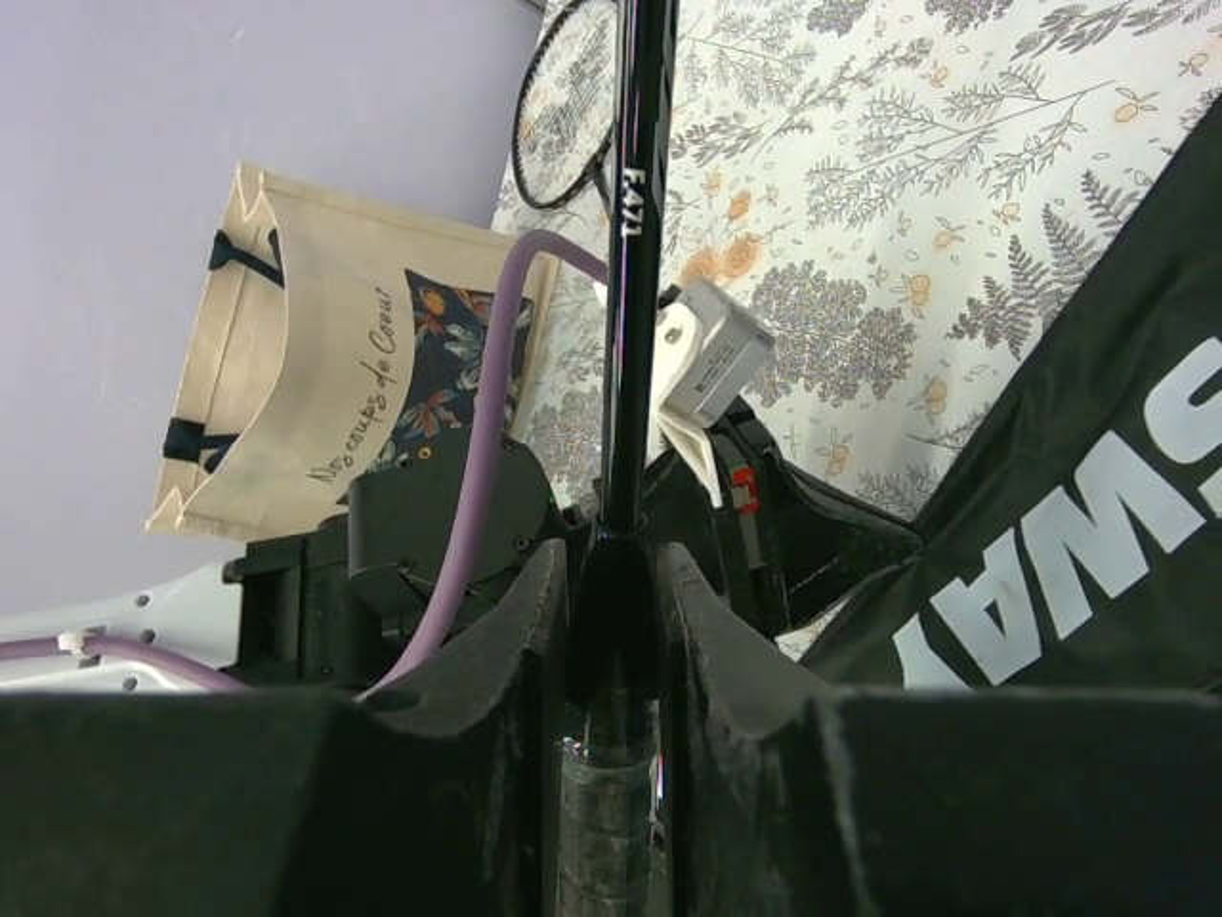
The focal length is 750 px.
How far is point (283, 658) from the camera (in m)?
0.282
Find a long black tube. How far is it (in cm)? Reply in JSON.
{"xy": [642, 258], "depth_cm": 10.7}
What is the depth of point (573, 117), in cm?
72.1
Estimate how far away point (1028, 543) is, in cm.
31.7
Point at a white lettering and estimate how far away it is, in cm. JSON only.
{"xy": [1114, 478], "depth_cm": 29.6}
